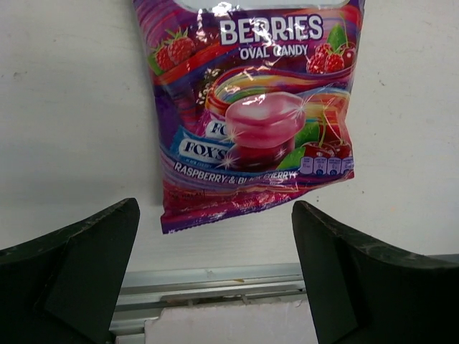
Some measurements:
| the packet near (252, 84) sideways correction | right 2.0 cm |
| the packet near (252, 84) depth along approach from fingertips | 4.5 cm |
